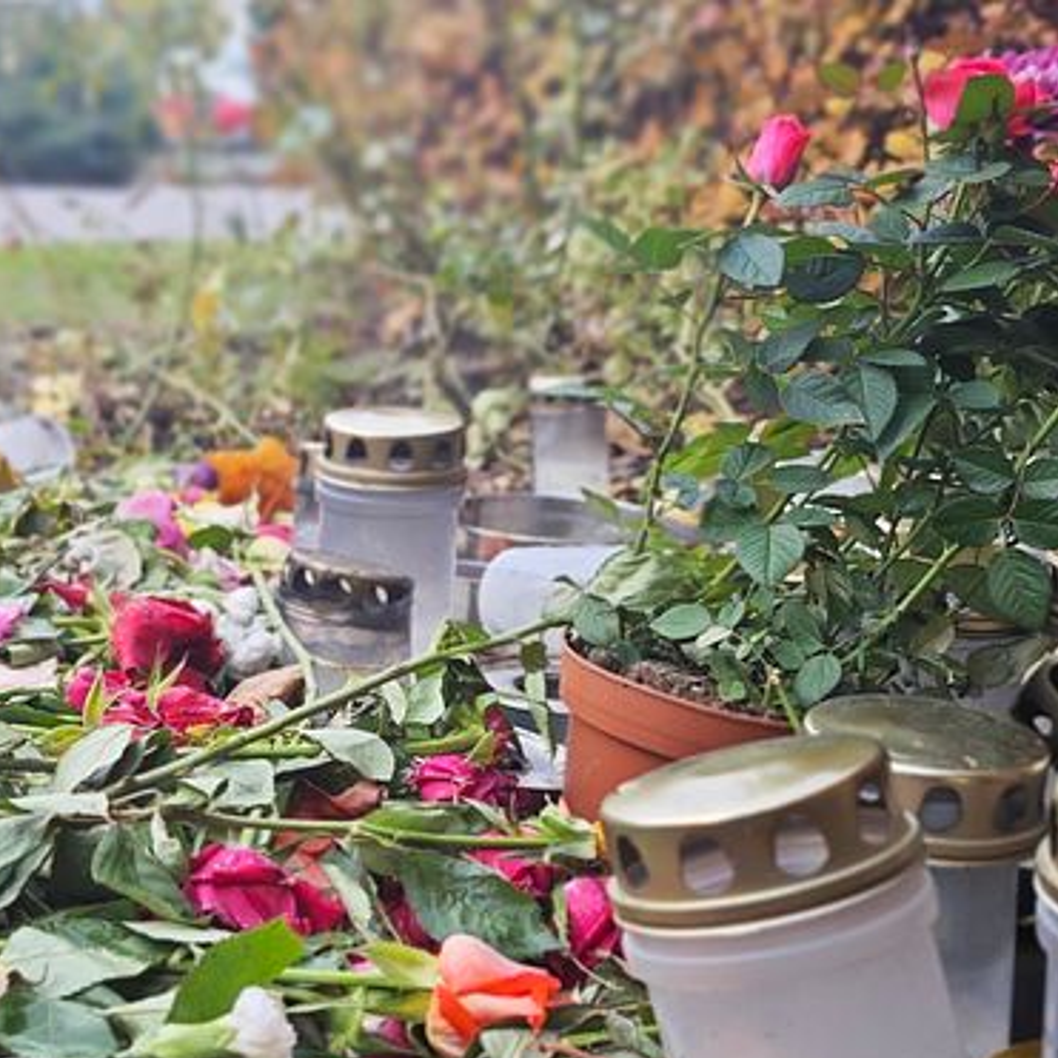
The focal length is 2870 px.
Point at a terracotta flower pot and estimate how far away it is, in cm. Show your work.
Pixel: (637, 731)
Opposite edges: (568, 734), (785, 725)
Span in pixels = sqrt((785 - 568)^2 + (734 - 725)^2) = 217 px
Actual span: about 5.6 cm
Depth = focal length * actual span / span in pixels = 2870 * 5.6 / 217 = 74.1 cm
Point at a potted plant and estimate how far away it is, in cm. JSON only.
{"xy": [951, 400], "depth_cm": 71.1}
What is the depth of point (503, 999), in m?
0.67
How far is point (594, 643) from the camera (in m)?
0.78
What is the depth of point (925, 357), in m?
0.73
